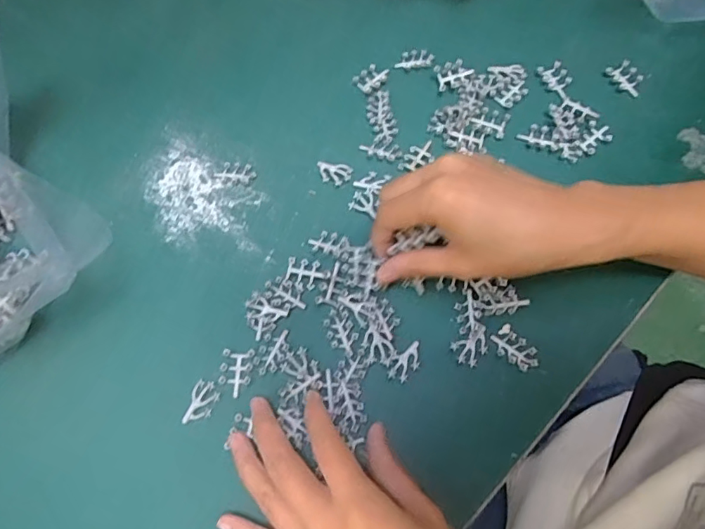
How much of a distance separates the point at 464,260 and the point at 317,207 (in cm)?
11.6

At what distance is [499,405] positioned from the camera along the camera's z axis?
0.300m

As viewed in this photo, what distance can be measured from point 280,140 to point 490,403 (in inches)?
8.99

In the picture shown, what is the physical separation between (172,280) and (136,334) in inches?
1.56

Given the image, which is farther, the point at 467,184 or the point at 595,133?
the point at 595,133

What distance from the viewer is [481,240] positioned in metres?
0.266

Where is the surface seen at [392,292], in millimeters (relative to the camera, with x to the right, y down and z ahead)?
(25, 18, 322)

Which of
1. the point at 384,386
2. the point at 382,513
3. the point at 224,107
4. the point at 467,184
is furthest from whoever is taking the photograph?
the point at 224,107

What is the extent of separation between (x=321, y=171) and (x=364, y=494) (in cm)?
21.0

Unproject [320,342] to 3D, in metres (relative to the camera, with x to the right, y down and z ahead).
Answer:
(-0.020, 0.048, 0.314)

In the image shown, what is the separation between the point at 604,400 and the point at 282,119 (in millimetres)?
325

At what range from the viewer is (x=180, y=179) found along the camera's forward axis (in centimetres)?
36.0

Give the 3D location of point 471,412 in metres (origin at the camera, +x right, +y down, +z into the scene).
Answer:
(0.070, 0.087, 0.300)

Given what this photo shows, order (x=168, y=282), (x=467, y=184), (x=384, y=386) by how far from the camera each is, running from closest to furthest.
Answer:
(x=467, y=184) < (x=384, y=386) < (x=168, y=282)

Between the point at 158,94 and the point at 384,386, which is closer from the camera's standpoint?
the point at 384,386

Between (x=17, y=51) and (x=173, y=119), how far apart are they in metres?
0.137

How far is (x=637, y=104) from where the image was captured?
1.206ft

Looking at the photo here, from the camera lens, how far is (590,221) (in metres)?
0.260

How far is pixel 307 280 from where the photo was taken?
32.6 centimetres

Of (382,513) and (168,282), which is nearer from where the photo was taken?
(382,513)

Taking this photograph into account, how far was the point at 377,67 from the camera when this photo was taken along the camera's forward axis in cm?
38.6

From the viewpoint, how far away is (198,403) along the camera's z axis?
0.301 m

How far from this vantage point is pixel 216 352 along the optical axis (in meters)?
0.316
